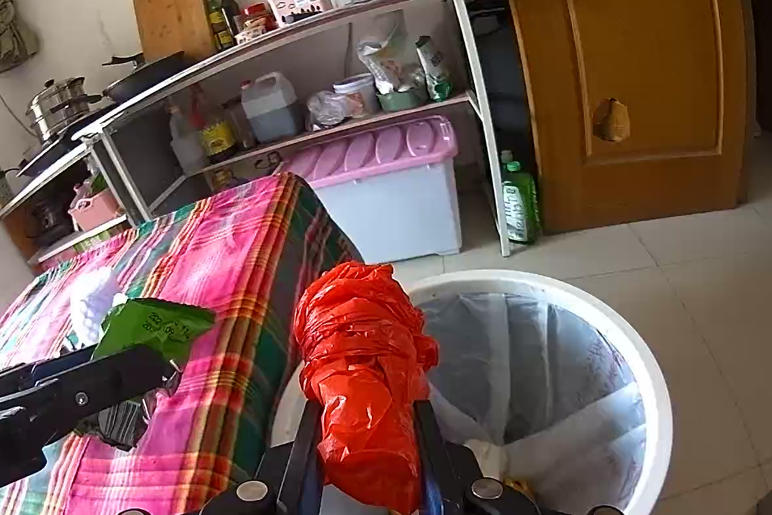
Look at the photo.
- Could you tell me the width of the red bag near (368, 356)? Answer in a sentence.
- The width across the red bag near (368, 356) works out to 3.7 centimeters.
- which is deeper the green packet or the red bag near (368, 356)
Answer in a sentence.
- Between the green packet and the red bag near (368, 356), the one lying at greater depth is the green packet.
- At what distance from the camera does the white bin near (615, 338) appear? Answer in a sentence.
- The camera depth at the white bin near (615, 338) is 22.5 centimeters.
- How far is the white bin near (615, 338) located from the green packet near (168, 326)? Reply in plain English.
- Straight-line distance, the white bin near (615, 338) to the green packet near (168, 326): 25.6 centimeters.
